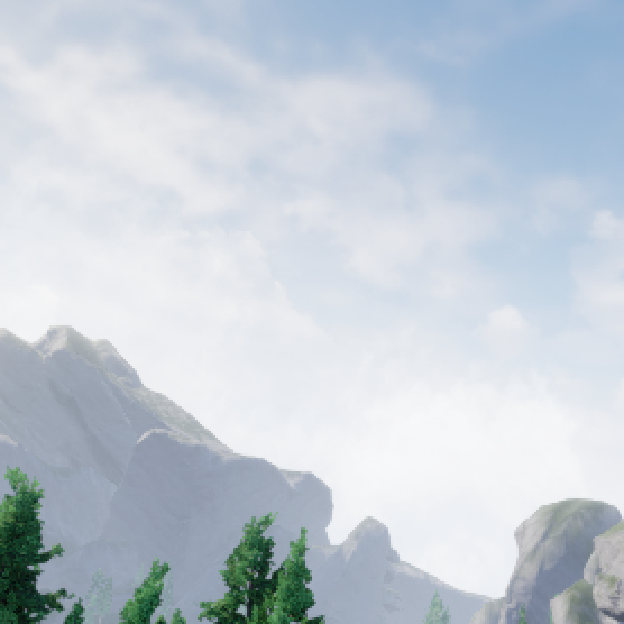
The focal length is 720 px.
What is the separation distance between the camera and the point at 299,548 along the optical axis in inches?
1227

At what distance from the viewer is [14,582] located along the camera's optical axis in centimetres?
2817

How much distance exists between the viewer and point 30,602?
90.6 ft

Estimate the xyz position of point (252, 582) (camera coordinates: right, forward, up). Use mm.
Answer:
(-2977, 34800, -13168)

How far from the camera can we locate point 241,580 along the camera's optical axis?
114 ft

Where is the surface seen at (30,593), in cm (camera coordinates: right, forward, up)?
(-1097, 2766, -1100)

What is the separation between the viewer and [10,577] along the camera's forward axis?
28.3 metres

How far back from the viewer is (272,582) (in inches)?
1333

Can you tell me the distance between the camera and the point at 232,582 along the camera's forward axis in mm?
34361

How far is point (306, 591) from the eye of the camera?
1228 inches

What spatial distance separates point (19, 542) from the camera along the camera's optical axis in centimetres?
2832

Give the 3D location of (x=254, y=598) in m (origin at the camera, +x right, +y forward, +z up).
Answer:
(-2.82, 34.19, -13.67)
